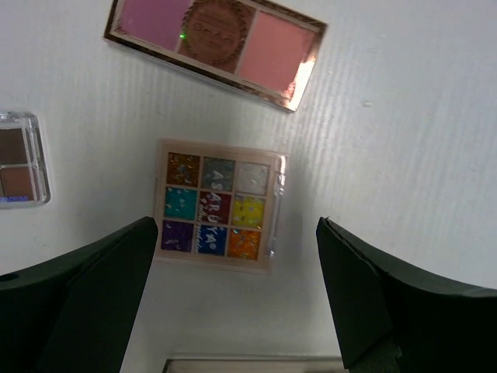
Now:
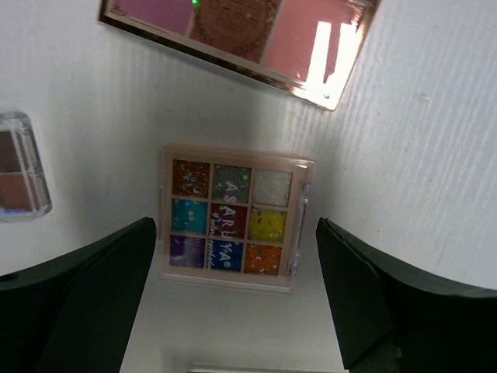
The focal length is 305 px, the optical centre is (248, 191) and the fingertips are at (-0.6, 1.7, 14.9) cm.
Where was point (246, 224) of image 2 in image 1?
[230, 211]
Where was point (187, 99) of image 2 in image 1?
[176, 102]
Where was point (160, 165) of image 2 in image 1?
[156, 157]
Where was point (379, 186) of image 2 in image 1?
[337, 178]
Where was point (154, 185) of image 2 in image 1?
[149, 176]
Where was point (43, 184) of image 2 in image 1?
[44, 176]
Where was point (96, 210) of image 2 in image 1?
[93, 200]
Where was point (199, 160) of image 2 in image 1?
[191, 153]
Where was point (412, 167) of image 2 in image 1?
[363, 161]
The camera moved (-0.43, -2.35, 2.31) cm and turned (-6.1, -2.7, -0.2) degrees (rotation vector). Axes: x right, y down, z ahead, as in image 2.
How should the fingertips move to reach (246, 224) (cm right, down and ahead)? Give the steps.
In image 1: (230, 211)
Lens distortion: small
Without the rotation = (230, 211) rotated by (6.1, 2.7, 0.2) degrees = (244, 178)
Parallax in y = 178 − 224 = -46 px
Pixels from centre = 178 − 191 = -13 px
Depth = (focal length × move down − pixels from centre × move ahead) ÷ parallax = (305 × (-2.35) − (-13) × 2.31) ÷ (-46) = (-716.75 − (-30.03)) ÷ (-46) = -686.72 ÷ (-46) = 14.9 cm
Right of the camera = (x − centre x) × depth ÷ focal length = (246 − 248) × 14.9 ÷ 305 = -0.1 cm
Down from the camera = (y − centre y) × depth ÷ focal length = (224 − 191) × 14.9 ÷ 305 = 1.6 cm
Offset = (right, down, depth) − fingertips = (-0.1, 1.6, 14.9) − (-0.6, 1.7, 14.9) = (0.5, -0.1, 0.0) cm
Between the fingers? yes
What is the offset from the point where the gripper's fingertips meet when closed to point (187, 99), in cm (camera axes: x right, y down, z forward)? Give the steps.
In image 1: (176, 102)
Lens distortion: small
Without the rotation = (176, 102) rotated by (6.1, 2.7, 0.2) degrees = (189, 66)
Parallax in y = 66 − 99 = -33 px
Pixels from centre = 66 − 191 = -125 px
Depth = (focal length × move down − pixels from centre × move ahead) ÷ parallax = (305 × (-2.35) − (-125) × 2.31) ÷ (-33) = (-716.75 − (-288.75)) ÷ (-33) = -428 ÷ (-33) = 13.0 cm
Right of the camera = (x − centre x) × depth ÷ focal length = (187 − 248) × 13.0 ÷ 305 = -2.6 cm
Down from the camera = (y − centre y) × depth ÷ focal length = (99 − 191) × 13.0 ÷ 305 = -3.9 cm
Offset = (right, down, depth) − fingertips = (-2.6, -3.9, 13.0) − (-0.6, 1.7, 14.9) = (-2.0, -5.6, -1.9) cm
Between the fingers? no
